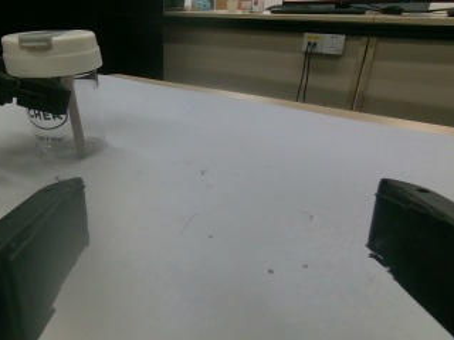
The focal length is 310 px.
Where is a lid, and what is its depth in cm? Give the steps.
Location: (44, 53)
Opposite edges: (51, 32), (52, 76)
Apparent size = sqrt((52 - 51)^2 + (76 - 32)^2) = 44 px
Actual size ≈ 3.5 cm
Distance from the camera = focal length * actual size / apparent size = 310 * 3.5 / 44 = 24.7 cm
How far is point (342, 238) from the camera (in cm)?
20.7
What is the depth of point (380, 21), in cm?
121.2
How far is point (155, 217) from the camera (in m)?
0.227
